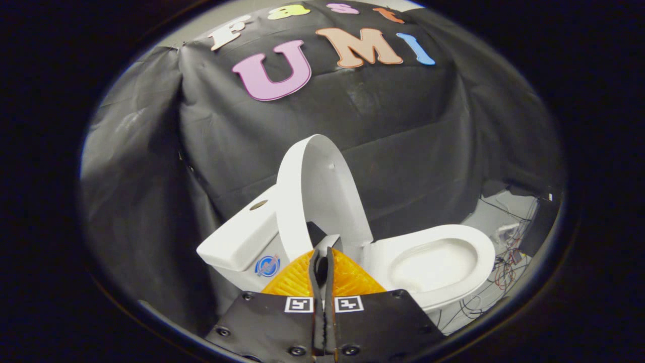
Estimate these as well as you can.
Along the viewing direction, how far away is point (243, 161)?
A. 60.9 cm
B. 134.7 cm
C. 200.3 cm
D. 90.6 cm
A
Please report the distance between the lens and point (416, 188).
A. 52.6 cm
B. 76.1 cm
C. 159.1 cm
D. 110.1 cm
B
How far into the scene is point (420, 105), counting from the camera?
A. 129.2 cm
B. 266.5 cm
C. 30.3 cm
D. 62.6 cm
D
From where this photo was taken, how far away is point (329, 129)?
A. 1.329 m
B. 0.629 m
B
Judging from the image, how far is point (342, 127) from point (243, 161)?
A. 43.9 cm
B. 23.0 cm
A
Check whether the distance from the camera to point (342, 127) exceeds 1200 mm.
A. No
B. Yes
A
